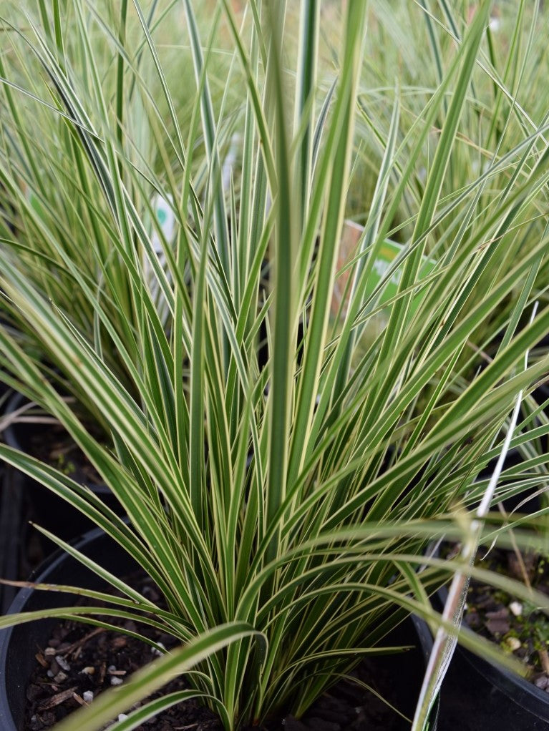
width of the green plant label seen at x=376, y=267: 7.3 centimetres
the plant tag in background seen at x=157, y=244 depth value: 85.6 centimetres
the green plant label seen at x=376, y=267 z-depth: 75.8 centimetres
